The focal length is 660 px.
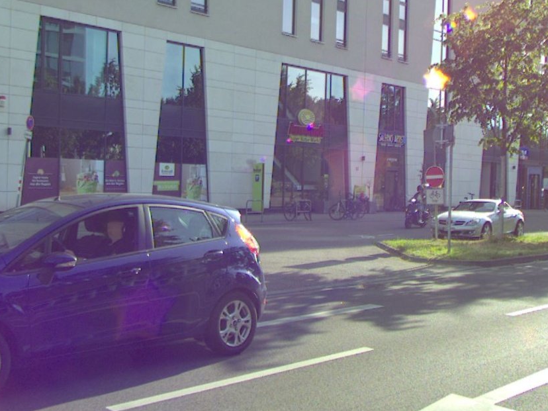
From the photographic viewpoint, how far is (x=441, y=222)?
21592 mm

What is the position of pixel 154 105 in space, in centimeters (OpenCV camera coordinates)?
(-475, -381, 2557)

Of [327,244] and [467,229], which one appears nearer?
[327,244]

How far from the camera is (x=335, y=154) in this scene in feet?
118

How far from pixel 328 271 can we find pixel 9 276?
338 inches

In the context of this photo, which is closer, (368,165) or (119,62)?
(119,62)

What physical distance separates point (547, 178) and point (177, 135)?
3487cm

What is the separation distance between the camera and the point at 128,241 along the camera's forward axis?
599 centimetres

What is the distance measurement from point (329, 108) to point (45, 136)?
15.8 metres

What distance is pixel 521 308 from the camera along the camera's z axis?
906cm

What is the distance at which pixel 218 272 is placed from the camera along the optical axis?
19.4ft

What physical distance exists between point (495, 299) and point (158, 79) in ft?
61.1

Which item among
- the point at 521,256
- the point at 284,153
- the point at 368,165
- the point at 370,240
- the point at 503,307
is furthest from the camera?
the point at 368,165

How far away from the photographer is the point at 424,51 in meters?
39.1

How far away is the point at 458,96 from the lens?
18899mm

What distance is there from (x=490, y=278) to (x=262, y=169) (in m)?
17.5

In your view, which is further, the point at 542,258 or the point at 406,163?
the point at 406,163

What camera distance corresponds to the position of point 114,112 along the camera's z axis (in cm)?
2451

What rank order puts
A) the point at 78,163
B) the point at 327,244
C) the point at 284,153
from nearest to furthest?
1. the point at 327,244
2. the point at 78,163
3. the point at 284,153

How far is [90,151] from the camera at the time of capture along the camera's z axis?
2380cm

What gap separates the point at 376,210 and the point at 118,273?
30680mm

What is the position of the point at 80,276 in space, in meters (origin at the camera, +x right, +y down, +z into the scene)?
(-1.47, 0.53, 4.89)

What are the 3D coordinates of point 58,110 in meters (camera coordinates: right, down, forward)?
(-7.71, -3.29, 22.78)
